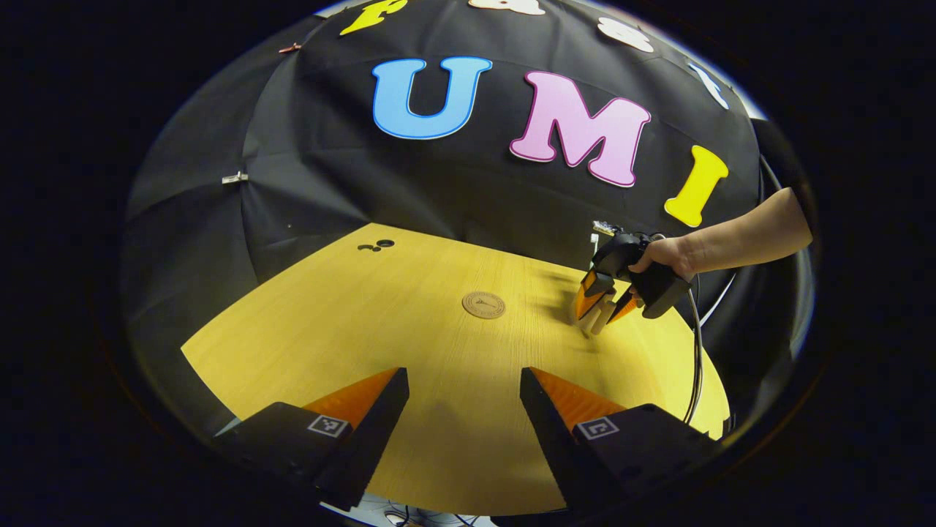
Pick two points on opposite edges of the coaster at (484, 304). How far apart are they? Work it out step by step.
Real size ≈ 9.0 cm
Edges: (462, 299), (505, 310)
Size in the image = √((505 − 462)² + (310 − 299)²) = 44 px
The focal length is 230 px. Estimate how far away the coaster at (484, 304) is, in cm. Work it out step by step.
Depth = focal length × real size / size in the image = 230 × 9.0 / 44 = 47.0 cm
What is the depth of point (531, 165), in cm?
52.9
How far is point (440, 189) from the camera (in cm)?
62.1
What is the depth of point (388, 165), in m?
0.59
